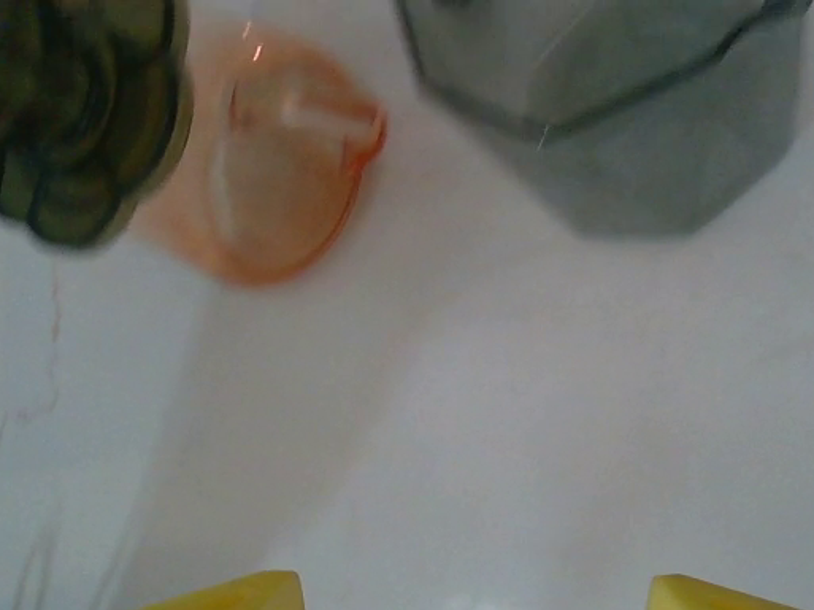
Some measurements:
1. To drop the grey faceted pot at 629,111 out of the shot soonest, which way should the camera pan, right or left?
left
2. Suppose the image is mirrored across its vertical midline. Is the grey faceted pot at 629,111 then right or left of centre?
left
